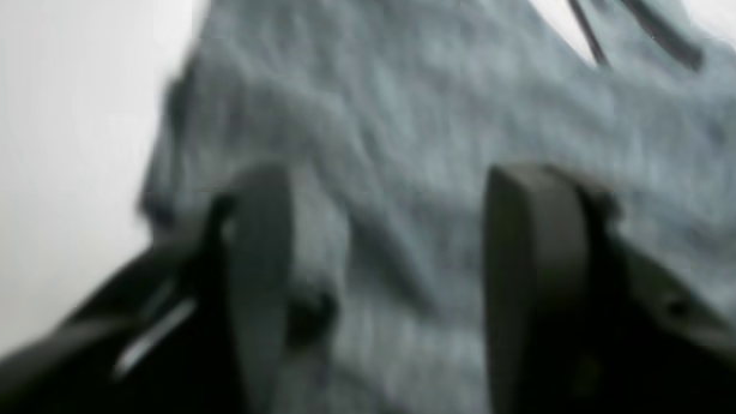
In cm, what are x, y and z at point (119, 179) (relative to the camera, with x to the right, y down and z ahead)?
(-7.5, -0.8, 20.3)

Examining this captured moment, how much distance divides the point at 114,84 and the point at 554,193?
0.532 ft

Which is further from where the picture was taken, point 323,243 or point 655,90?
point 655,90

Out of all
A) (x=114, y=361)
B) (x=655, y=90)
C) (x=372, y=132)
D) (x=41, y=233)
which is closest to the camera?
(x=114, y=361)

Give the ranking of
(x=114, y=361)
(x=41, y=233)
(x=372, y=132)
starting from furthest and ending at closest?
(x=372, y=132)
(x=41, y=233)
(x=114, y=361)

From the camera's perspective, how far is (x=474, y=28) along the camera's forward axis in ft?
0.94

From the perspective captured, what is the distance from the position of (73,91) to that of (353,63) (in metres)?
0.10

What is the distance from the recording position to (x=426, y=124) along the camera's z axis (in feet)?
0.86

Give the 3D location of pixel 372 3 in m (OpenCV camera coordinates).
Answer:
(0.002, -0.081, 0.265)

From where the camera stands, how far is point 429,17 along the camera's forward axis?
277 millimetres

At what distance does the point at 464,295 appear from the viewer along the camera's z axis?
0.814ft

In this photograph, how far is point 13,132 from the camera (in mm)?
193

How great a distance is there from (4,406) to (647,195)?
0.30m

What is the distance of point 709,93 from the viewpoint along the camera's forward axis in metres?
0.36

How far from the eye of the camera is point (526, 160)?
283mm

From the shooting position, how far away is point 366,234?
236 millimetres

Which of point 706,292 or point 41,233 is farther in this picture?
point 706,292

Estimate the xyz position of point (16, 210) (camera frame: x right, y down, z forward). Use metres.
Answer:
(-0.099, 0.001, 0.188)

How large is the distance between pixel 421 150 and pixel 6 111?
141mm

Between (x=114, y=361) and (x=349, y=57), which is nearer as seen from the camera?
(x=114, y=361)

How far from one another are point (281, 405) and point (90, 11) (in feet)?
0.45

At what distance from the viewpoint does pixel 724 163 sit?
34.6 cm

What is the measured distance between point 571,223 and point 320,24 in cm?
18.2
